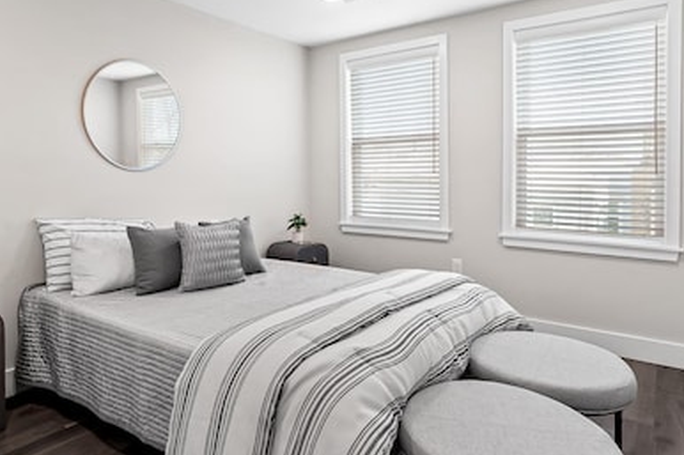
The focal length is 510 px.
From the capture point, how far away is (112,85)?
10.2 feet

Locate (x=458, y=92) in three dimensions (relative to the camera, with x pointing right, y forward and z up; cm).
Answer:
(90, 407, 108)

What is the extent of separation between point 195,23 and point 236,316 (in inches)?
95.6

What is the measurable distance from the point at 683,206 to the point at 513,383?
208cm

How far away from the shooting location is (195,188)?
3765mm

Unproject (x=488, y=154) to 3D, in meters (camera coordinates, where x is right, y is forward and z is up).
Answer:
(1.10, 3.98, 0.57)

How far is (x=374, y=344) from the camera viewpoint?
182 centimetres

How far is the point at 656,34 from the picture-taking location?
335cm

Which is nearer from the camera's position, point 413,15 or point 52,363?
point 52,363

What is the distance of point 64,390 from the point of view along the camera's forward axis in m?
2.50

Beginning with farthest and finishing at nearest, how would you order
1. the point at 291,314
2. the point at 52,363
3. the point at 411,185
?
the point at 411,185 → the point at 52,363 → the point at 291,314

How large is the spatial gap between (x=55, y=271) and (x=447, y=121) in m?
3.04

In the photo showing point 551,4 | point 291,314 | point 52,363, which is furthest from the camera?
point 551,4

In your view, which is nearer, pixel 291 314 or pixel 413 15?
pixel 291 314

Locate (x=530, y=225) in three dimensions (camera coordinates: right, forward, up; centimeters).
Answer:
(137, 388, 2)

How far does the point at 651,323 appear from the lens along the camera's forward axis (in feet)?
11.5

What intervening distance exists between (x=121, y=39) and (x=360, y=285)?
222 cm

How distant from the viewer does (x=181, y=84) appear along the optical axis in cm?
358

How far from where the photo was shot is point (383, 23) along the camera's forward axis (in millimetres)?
4151

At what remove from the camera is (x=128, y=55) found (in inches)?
126

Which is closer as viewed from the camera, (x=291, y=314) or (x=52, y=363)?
(x=291, y=314)

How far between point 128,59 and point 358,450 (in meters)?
2.87

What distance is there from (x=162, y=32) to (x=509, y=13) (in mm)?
2518
